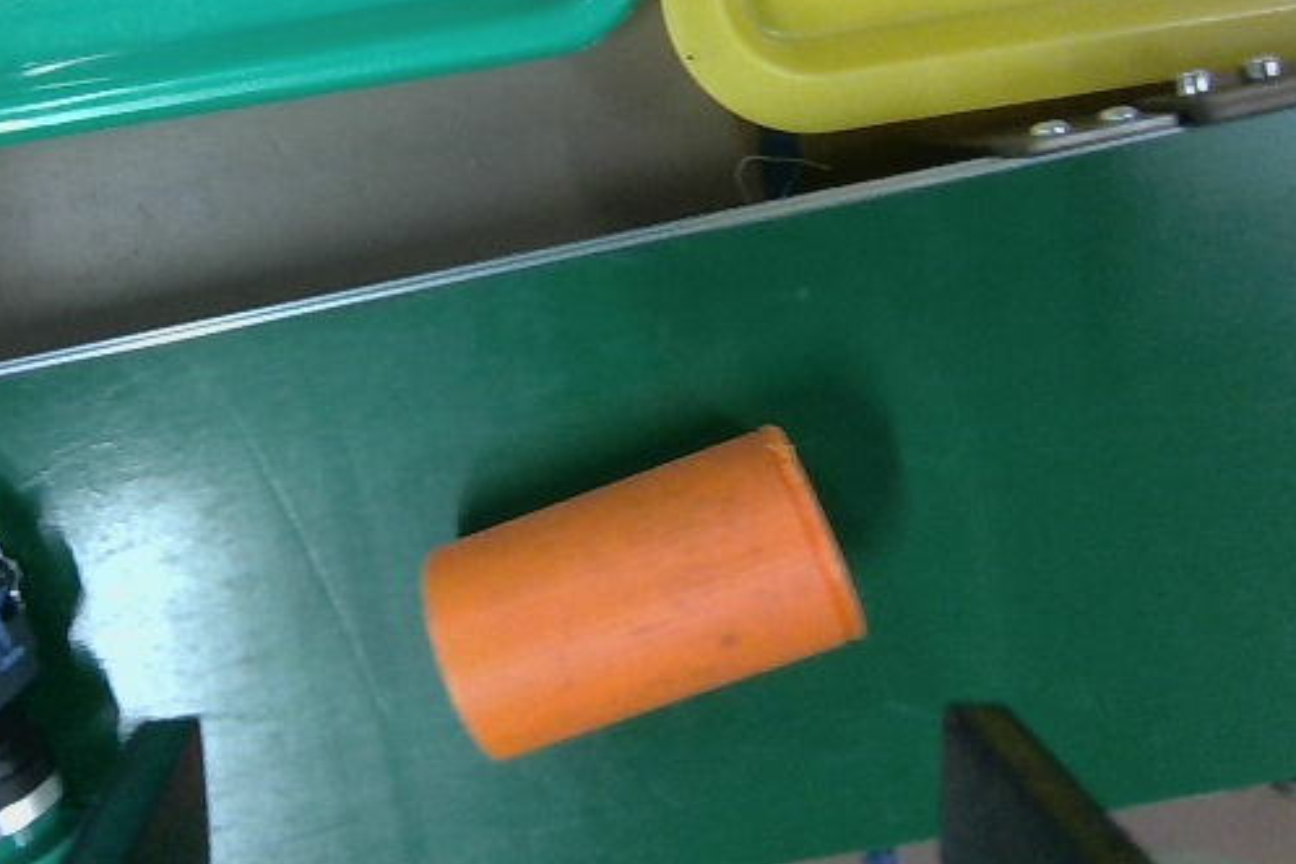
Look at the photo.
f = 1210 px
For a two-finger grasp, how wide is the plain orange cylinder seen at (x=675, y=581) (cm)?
Something like 4.5 cm.

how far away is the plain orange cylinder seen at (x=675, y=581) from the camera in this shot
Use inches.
That's 9.3 in.

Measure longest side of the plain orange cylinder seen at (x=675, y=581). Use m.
0.081 m or so.

